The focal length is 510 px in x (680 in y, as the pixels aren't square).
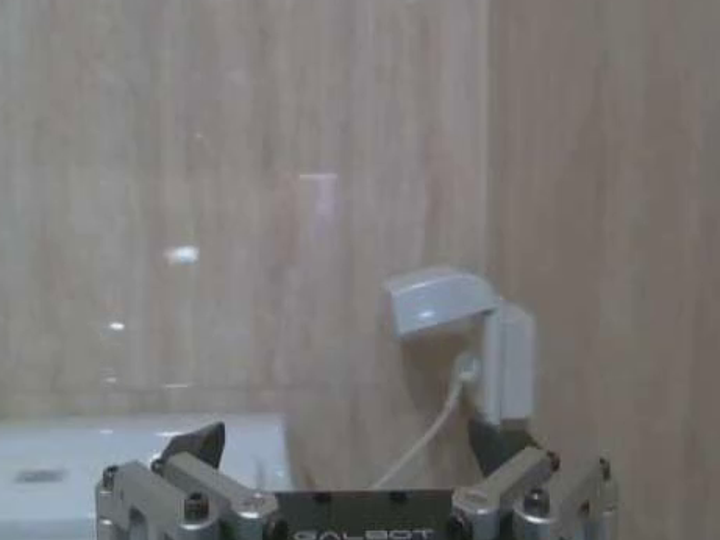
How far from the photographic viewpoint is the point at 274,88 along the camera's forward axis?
0.662 metres

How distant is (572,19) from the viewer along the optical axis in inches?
18.81

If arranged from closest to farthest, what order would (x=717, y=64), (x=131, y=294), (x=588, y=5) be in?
1. (x=717, y=64)
2. (x=588, y=5)
3. (x=131, y=294)

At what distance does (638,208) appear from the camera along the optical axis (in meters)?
0.382

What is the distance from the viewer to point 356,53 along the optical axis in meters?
0.675

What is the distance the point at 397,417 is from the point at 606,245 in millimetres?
329

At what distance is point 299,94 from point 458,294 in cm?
29.8

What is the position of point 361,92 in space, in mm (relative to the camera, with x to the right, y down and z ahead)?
(1, -177, 673)

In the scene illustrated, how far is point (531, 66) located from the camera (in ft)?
1.833

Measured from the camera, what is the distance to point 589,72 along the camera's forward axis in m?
0.450

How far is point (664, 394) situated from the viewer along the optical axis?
352 millimetres

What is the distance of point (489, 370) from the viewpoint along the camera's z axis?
53.8cm

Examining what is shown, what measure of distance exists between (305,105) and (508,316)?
1.077 ft

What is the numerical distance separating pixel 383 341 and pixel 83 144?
1.437 ft

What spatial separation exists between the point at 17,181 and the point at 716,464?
750 mm

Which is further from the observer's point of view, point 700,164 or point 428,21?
point 428,21

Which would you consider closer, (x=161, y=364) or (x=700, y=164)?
(x=700, y=164)

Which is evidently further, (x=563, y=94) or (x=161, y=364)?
(x=161, y=364)

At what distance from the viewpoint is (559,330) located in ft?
1.625

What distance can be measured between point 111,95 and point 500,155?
50.5cm

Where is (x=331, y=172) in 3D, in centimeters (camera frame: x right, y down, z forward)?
(-3.8, -9.6, 66.5)

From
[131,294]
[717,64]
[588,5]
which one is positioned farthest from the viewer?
[131,294]

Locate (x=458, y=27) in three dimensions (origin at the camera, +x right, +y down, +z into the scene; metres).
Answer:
(0.132, -0.246, 0.691)
